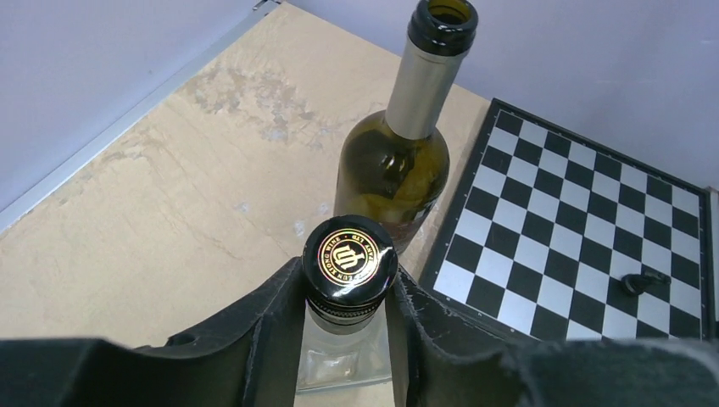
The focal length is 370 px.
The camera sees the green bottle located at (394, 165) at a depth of 217 millimeters.
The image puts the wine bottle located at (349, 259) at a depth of 116 millimeters.
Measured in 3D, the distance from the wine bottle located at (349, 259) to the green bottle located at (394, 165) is 111 millimeters.
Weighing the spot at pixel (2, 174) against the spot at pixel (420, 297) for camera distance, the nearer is the spot at pixel (420, 297).
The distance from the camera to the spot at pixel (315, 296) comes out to 116 millimeters.
